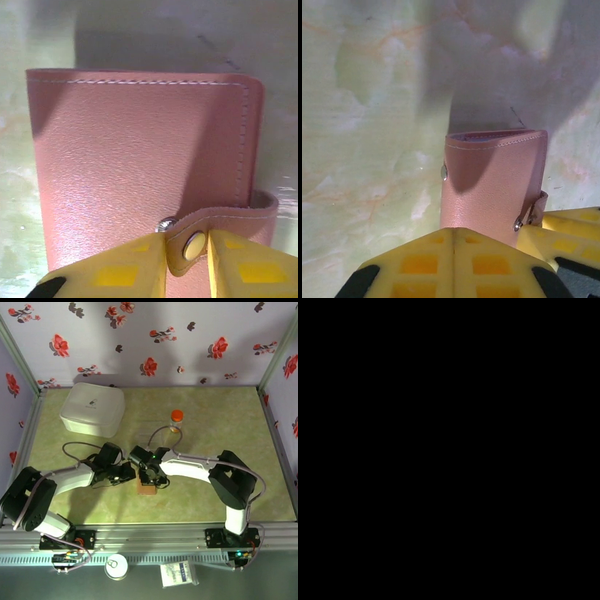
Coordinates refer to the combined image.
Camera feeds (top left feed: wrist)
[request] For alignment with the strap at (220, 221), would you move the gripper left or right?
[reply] Right.
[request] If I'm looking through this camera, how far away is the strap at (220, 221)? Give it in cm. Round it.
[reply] 9 cm.
